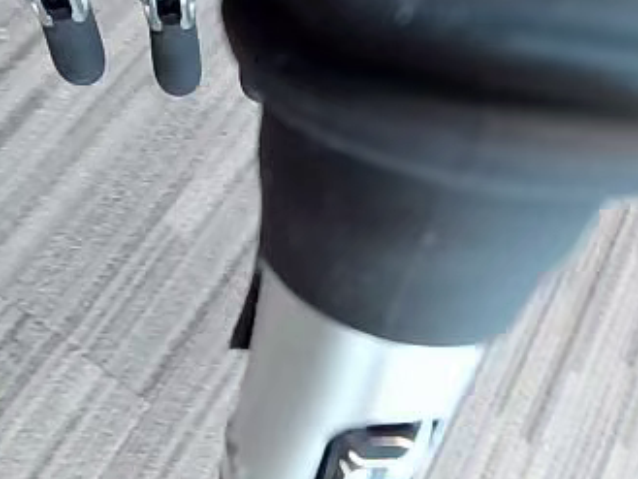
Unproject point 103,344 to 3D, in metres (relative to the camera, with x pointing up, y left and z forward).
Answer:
(-0.105, 0.215, 0.580)

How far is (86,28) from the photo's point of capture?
0.14 m

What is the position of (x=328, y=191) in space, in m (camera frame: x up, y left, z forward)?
(0.006, -0.001, 0.069)

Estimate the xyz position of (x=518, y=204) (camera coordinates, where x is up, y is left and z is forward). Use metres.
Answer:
(0.004, -0.020, 0.063)

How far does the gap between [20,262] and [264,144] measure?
0.54m

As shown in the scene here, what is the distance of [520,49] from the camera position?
0.177 feet

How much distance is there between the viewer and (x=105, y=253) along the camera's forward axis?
582mm

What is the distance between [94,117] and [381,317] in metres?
0.55

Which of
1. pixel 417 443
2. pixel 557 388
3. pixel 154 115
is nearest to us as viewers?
pixel 417 443

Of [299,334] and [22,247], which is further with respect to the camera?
[22,247]

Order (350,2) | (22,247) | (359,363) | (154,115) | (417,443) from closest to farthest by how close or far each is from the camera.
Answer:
1. (350,2)
2. (359,363)
3. (417,443)
4. (22,247)
5. (154,115)

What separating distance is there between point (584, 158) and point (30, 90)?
0.59 metres

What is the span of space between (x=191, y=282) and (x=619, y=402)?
772mm

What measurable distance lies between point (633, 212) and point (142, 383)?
0.88 m

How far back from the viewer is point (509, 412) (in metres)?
0.91

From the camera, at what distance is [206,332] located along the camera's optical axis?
2.103ft

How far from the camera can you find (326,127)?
60 mm

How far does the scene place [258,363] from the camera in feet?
0.43

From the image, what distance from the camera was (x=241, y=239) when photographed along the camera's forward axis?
665mm

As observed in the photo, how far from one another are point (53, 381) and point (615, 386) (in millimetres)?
882

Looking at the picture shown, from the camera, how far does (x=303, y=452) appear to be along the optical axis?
13.7 cm

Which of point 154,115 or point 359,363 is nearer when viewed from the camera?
point 359,363

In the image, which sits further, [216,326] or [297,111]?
[216,326]
